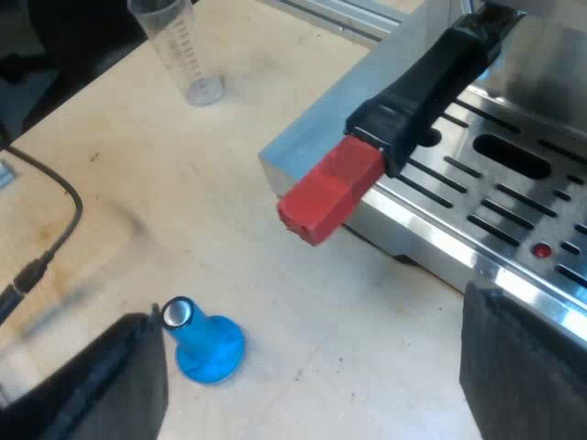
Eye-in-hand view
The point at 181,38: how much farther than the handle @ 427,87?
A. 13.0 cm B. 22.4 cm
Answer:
B
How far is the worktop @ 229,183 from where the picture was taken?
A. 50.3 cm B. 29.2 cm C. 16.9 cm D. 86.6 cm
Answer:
A
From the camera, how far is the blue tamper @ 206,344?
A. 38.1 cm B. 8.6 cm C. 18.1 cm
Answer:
A
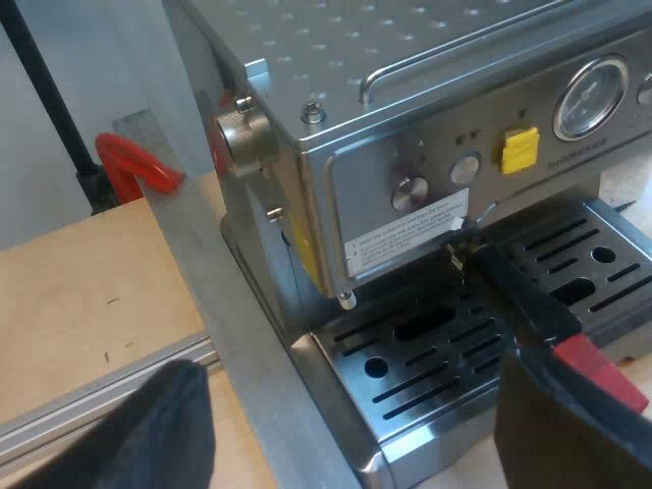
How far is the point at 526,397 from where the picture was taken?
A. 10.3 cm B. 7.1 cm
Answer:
A
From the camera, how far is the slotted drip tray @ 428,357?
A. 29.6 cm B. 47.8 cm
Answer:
B
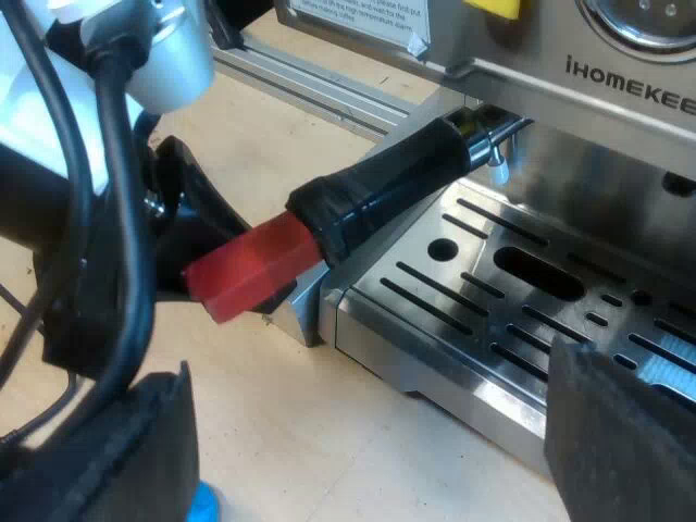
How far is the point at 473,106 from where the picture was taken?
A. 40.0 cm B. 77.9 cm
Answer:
A
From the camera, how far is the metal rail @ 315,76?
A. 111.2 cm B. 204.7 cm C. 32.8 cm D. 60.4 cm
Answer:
D
